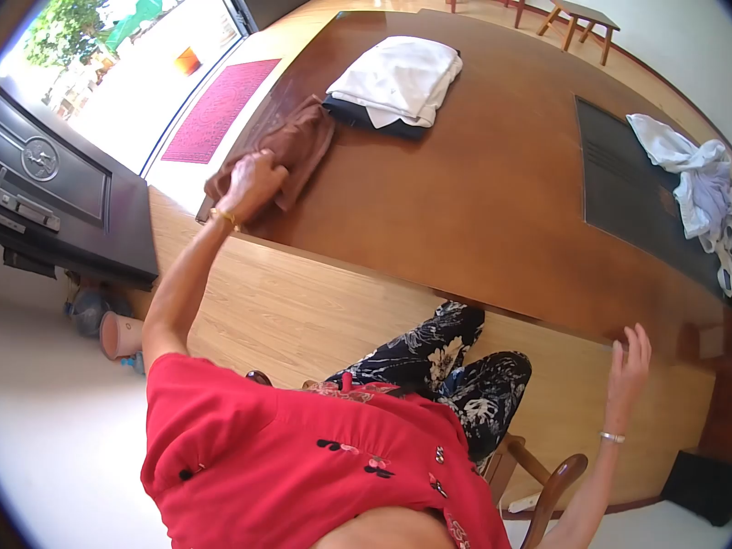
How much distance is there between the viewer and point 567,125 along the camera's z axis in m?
0.417

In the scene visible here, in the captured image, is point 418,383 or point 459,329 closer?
point 418,383

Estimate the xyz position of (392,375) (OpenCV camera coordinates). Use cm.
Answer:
(4.9, 18.9, 50.7)

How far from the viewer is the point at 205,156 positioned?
141.4cm

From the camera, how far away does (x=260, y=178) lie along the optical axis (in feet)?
1.241

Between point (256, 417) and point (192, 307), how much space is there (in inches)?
7.47

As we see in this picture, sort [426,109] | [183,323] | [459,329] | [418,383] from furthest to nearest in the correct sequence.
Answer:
[459,329] → [418,383] → [426,109] → [183,323]

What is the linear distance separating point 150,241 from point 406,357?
6.112ft

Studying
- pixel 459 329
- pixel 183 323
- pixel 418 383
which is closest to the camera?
pixel 183 323

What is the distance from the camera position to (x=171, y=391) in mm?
187

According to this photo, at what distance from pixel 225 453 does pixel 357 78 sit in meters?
0.553

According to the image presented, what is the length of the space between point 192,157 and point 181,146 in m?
0.191

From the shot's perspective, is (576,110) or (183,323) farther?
(576,110)

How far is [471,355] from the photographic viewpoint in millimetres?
967

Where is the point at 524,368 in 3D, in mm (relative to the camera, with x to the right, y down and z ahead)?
(359, 214, 547)

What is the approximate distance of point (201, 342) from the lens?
1110 mm

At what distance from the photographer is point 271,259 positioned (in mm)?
1209

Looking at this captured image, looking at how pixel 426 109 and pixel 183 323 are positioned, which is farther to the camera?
pixel 426 109

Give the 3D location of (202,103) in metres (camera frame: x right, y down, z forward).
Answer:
(-1.257, -1.286, 1.591)

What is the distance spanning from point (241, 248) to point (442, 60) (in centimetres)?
115.1

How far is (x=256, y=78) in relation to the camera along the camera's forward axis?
1.530m

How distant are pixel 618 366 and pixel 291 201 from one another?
0.571 m

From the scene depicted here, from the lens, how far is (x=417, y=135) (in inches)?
16.93
